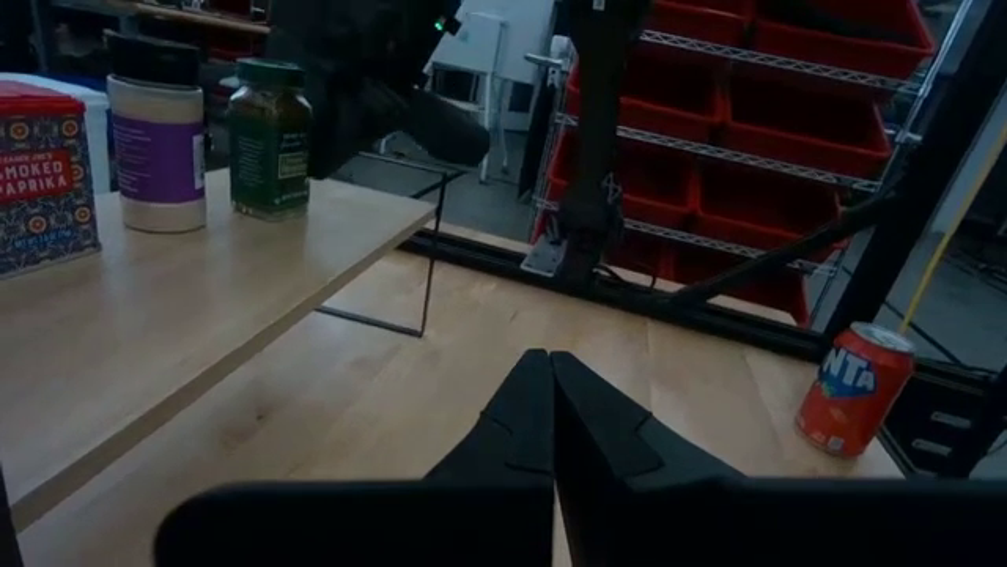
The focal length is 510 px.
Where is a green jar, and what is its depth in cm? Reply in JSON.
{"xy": [271, 140], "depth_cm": 35.4}
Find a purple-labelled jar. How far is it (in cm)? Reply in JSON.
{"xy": [158, 150], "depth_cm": 30.3}
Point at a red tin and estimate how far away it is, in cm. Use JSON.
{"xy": [38, 174], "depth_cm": 24.4}
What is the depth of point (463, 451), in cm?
6.5
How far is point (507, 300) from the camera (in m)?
0.70
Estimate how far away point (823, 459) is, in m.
0.51
